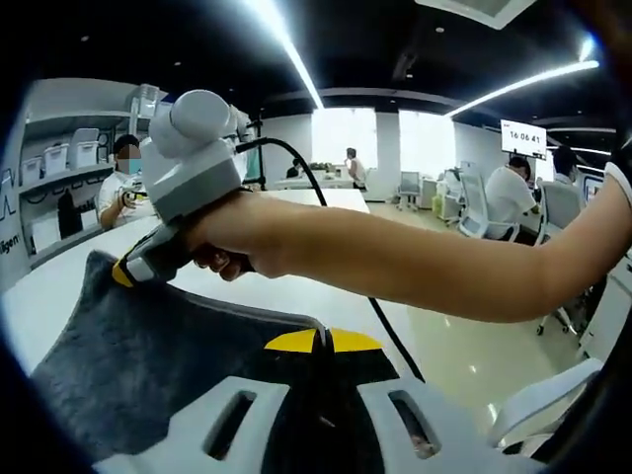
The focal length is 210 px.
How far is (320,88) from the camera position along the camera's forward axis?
3.947 metres

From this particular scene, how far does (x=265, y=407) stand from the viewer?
4.7cm

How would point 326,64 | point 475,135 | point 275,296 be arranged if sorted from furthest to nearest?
point 475,135, point 326,64, point 275,296

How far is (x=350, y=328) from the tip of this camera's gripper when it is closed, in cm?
7.4

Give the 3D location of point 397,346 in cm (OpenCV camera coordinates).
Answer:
(6.7, 9.5, 15.4)

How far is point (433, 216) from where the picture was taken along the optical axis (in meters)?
3.877

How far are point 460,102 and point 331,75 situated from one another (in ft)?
10.818

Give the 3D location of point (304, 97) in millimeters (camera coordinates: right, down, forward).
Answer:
(-366, -3394, 4279)

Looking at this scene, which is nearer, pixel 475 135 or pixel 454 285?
pixel 454 285

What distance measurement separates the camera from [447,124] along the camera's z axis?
15.052 ft

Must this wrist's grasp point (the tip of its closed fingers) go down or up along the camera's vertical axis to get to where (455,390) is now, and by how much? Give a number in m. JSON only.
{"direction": "down", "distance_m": 0.763}

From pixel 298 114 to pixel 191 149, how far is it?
590.5 cm

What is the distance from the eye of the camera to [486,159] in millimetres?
4617

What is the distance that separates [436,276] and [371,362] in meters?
0.068

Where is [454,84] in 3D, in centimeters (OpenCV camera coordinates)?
(296.1, -333.2, 292.4)

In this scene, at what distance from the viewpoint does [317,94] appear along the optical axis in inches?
148.98

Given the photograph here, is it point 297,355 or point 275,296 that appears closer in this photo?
point 297,355

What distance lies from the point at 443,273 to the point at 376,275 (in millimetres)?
43

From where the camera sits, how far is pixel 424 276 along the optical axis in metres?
0.110

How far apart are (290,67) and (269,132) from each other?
2390mm

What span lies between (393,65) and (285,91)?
96.68 inches

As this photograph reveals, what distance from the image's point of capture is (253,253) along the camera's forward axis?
0.413ft

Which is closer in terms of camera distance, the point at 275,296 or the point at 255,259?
the point at 255,259

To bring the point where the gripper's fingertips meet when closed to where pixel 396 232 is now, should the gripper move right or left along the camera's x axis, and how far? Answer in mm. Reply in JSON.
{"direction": "right", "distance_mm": 47}

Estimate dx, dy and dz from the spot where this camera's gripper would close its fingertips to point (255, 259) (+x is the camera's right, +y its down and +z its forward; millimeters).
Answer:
(-39, -36, 6)

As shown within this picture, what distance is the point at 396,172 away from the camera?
509.9 cm

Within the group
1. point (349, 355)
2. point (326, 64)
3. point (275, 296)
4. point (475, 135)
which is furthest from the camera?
point (475, 135)
